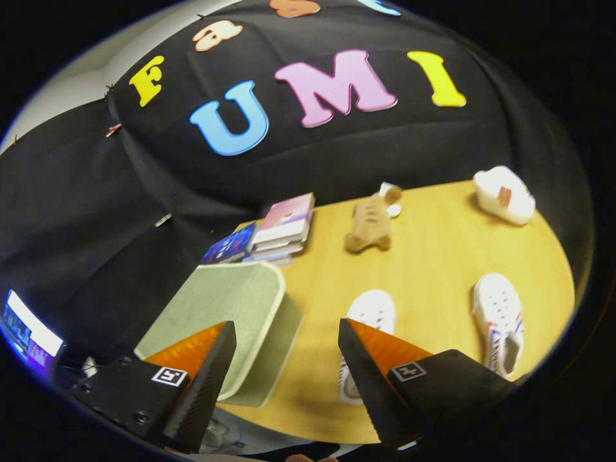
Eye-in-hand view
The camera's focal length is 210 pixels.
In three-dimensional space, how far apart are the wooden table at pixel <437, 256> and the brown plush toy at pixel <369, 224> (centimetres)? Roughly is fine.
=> It's about 19 centimetres.
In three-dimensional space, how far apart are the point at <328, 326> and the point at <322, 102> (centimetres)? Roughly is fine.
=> It's about 77 centimetres.
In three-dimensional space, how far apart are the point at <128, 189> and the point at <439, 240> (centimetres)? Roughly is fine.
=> It's about 135 centimetres.
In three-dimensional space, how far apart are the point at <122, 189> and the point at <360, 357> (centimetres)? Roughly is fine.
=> It's about 124 centimetres.
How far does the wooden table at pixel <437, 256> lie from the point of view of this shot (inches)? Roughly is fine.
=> Roughly 16 inches.
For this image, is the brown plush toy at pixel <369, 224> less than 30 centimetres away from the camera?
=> No.
